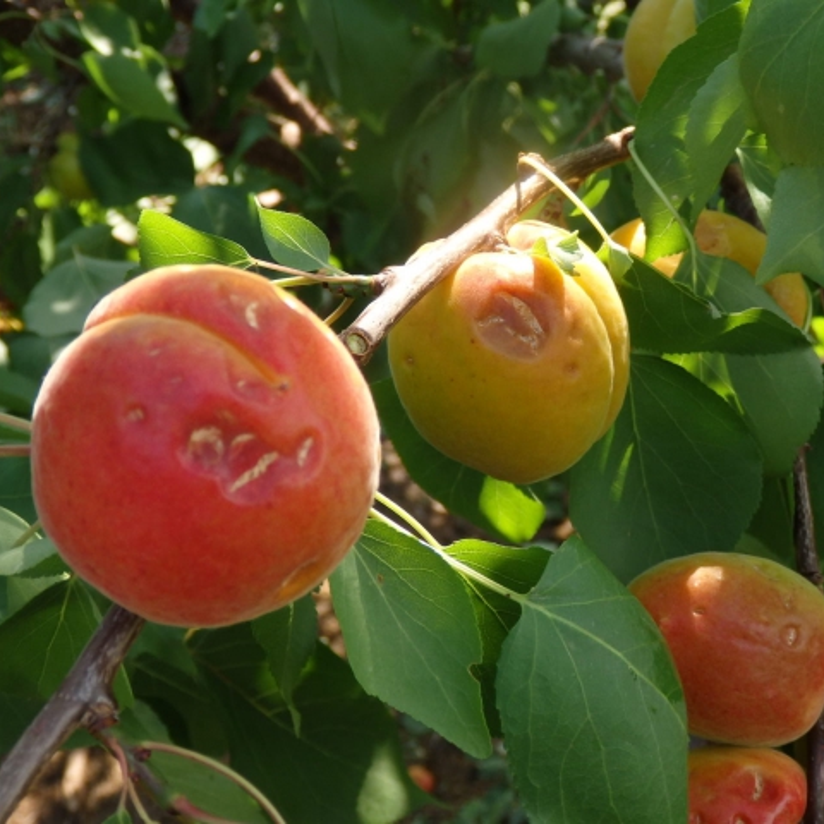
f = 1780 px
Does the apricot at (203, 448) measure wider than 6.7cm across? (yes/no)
no

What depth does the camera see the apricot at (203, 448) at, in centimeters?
about 24.3cm

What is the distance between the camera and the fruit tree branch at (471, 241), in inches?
about 12.3in

